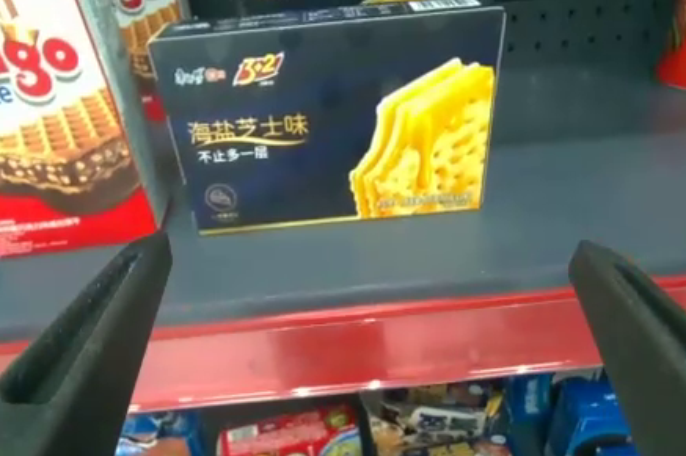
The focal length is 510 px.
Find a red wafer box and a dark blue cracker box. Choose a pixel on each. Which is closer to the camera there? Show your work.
Red wafer box: pixel (0, 105), depth ≈ 22.4 cm
Dark blue cracker box: pixel (330, 121), depth ≈ 25.2 cm
Comparison: 22.4 < 25.2
Closer to the camera: red wafer box
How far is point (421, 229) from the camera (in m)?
0.277
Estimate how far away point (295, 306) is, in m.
0.241
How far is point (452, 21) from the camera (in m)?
0.228
